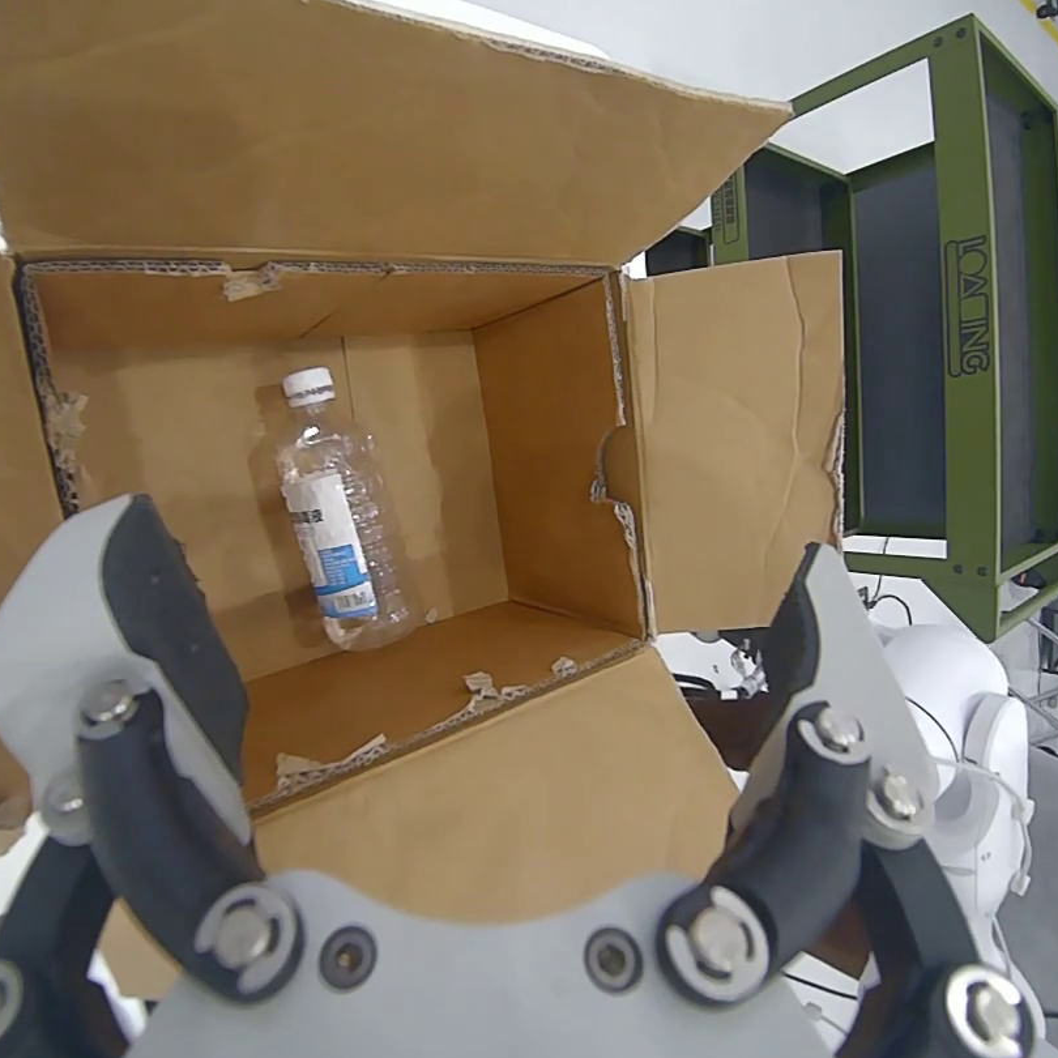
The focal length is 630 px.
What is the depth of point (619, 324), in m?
0.38
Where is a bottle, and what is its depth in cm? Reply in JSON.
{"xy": [331, 470], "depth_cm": 37.8}
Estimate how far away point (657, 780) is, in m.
0.34
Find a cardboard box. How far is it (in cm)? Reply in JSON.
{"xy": [243, 179], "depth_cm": 21.2}
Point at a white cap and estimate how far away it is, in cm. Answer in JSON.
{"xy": [314, 384], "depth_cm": 38.6}
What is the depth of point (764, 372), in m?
0.37
